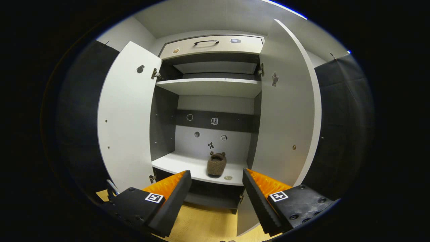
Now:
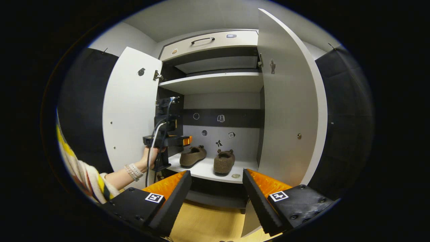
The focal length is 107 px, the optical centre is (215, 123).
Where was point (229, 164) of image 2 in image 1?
[222, 167]
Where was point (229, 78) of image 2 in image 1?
[228, 83]
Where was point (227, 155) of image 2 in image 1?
[219, 157]
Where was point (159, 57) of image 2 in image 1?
[159, 55]
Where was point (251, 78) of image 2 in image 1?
[250, 85]
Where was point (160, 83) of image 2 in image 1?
[157, 82]
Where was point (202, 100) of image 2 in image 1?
[197, 102]
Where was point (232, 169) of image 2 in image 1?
[224, 171]
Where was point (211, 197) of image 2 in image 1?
[203, 198]
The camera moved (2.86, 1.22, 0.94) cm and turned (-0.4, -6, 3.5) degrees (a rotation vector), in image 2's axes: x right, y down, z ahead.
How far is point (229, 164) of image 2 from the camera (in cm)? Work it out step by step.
In image 1: (222, 167)
Lens distortion: too large to triangulate
Depth ≈ 42.3 cm
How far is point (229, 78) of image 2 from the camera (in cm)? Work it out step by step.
In image 1: (228, 83)
Lens distortion: too large to triangulate
Depth ≈ 40.3 cm
